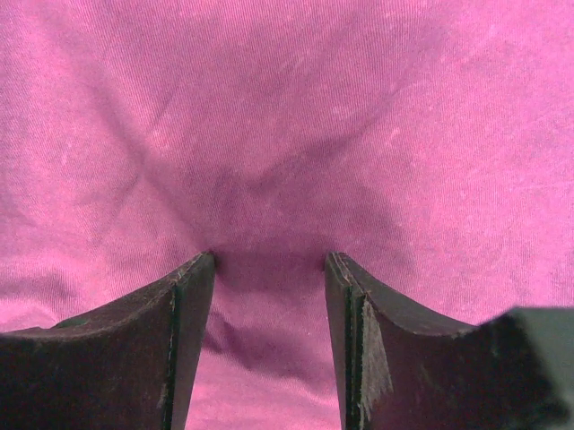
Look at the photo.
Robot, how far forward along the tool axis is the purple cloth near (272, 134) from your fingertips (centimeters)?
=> Still 2.8 centimeters.
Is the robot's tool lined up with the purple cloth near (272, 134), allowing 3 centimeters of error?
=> No.
